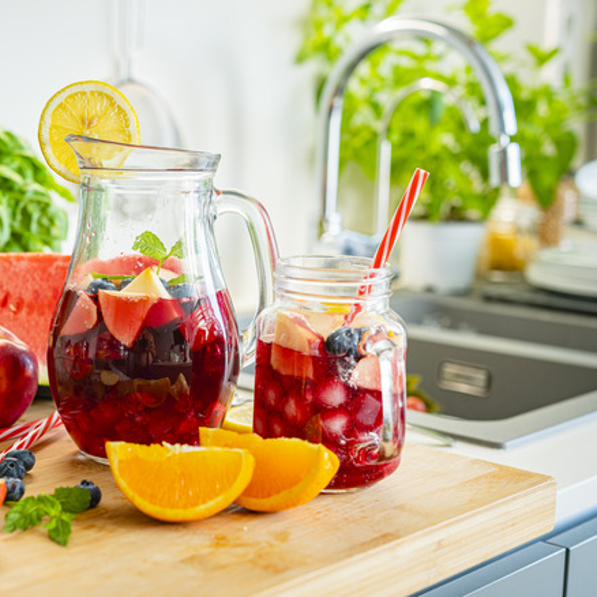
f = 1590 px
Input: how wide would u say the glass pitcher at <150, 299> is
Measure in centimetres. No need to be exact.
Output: 14 centimetres
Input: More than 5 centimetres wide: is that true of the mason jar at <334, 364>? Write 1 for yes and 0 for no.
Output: 1
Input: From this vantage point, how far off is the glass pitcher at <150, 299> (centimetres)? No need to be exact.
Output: 109 centimetres
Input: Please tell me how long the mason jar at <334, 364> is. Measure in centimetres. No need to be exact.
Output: 16 centimetres
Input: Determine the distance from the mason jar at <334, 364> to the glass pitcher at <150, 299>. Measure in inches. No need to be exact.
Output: 5 inches
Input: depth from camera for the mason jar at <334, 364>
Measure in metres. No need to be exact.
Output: 1.07 metres
